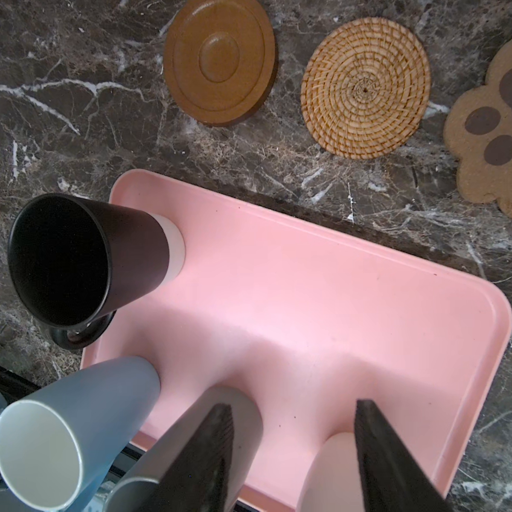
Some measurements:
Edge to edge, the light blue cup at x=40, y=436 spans 8 centimeters.
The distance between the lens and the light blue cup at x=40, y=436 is 23 centimeters.
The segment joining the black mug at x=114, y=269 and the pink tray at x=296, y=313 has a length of 15 centimeters.
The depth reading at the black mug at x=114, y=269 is 19 centimeters.
